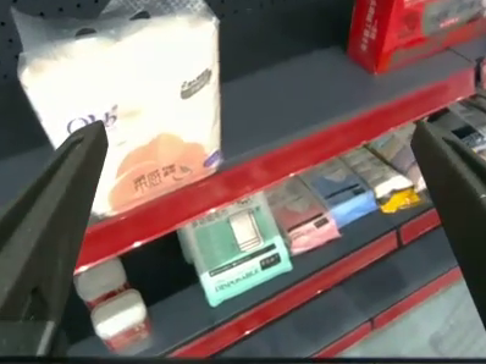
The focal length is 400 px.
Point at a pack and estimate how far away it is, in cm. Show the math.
Position in the image: (128, 108)
Edge pixels: (40, 123), (219, 44)
Size in pixels = √((219 − 40)² + (123 − 44)²) = 196 px
True size ≈ 15.7 cm
Distance = focal length × true size ÷ size in pixels = 400 × 15.7 ÷ 196 = 32.0 cm
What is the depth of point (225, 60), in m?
0.560
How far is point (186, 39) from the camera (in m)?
0.314
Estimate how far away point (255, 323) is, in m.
0.739
